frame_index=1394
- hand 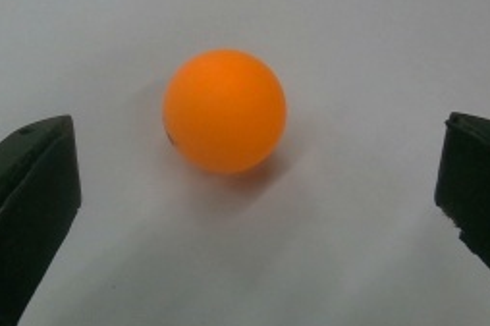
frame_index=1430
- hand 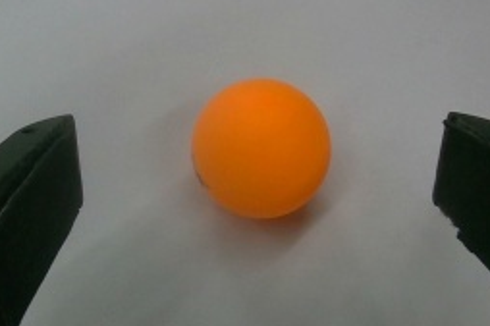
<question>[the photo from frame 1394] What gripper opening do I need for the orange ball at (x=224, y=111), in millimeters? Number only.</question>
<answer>39</answer>
